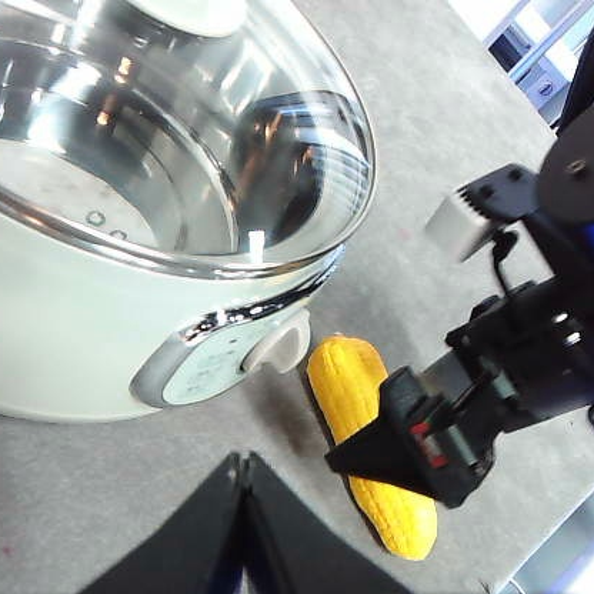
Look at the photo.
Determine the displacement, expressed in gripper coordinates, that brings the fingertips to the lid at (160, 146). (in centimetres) 5 cm to the left / 5 cm up / 29 cm forward.
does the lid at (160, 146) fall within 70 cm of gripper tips Yep.
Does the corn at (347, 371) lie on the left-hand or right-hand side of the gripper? Right.
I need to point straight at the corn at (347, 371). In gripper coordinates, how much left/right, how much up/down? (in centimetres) 6 cm to the right / 8 cm down.
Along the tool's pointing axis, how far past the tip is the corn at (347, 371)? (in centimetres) Roughly 24 cm.
